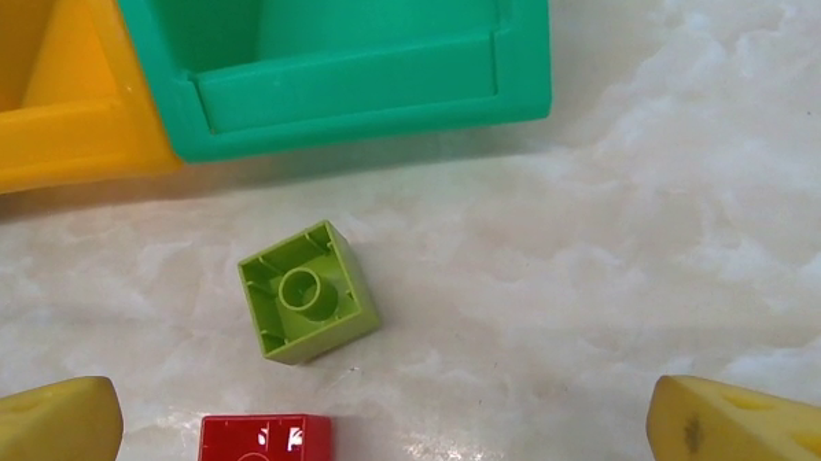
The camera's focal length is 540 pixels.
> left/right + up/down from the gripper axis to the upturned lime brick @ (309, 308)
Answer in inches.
left: 0.8, then down: 0.9
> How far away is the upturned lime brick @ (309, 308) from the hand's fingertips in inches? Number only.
2.7
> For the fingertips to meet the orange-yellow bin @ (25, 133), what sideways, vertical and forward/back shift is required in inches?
left: 4.9, then up: 0.5, then forward: 4.3
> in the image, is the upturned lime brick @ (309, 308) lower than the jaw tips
no
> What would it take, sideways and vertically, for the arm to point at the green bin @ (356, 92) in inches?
left: 0.3, then up: 1.2
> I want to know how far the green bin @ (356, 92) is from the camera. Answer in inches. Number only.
6.4
